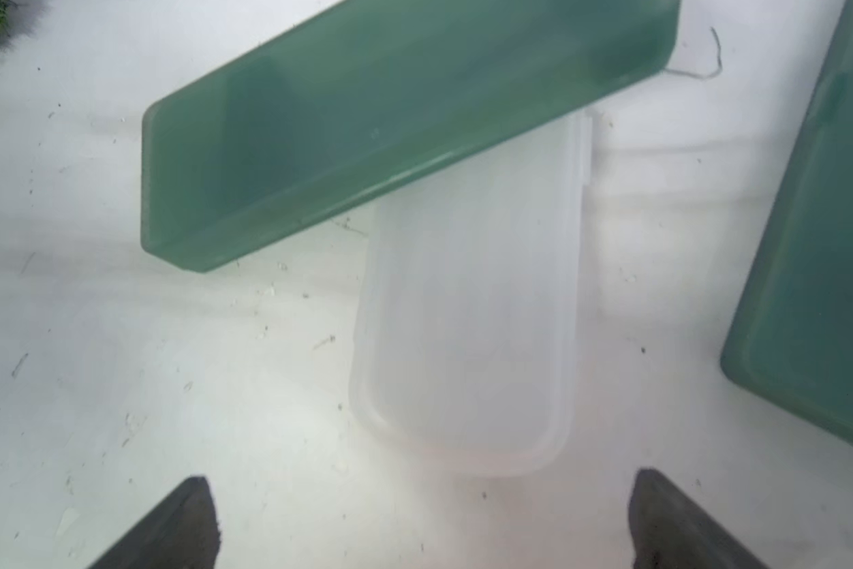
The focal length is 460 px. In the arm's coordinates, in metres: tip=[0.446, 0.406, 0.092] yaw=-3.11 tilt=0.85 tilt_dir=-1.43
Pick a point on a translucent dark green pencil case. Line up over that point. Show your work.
Translucent dark green pencil case: pixel (405, 70)
Where the gripper would land: (440, 474)
Gap right in the picture ≈ -0.007 m
Gap up in the picture ≈ 0.119 m
Picture right, in the arm's axes = (cos(yaw), sin(yaw)) = (cos(-3.11), sin(-3.11)) = (-1.000, -0.032)
Picture up, in the arm's axes = (-sin(yaw), cos(yaw)) = (0.032, -1.000)
Move = gap right × picture right + gap up × picture up = -0.007 × (-1.000, -0.032) + 0.119 × (0.032, -1.000) = (0.011, -0.119) m
Target = tip + move = (0.446, 0.406) + (0.011, -0.119) = (0.457, 0.287) m
Length of the move = √(0.011² + (-0.119)²) = 0.120 m
Lined up before the move (within 0.02 m)? 0.120 ≥ 0.02, so no
